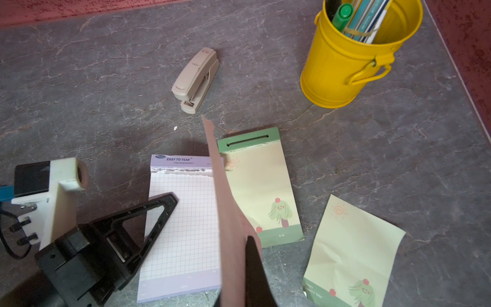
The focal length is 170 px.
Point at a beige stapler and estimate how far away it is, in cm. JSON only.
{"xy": [191, 85], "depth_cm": 25.9}
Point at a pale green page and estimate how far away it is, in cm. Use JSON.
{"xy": [357, 241], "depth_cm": 21.8}
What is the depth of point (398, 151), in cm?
24.5
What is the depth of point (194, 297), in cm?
22.0
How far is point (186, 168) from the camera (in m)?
0.241
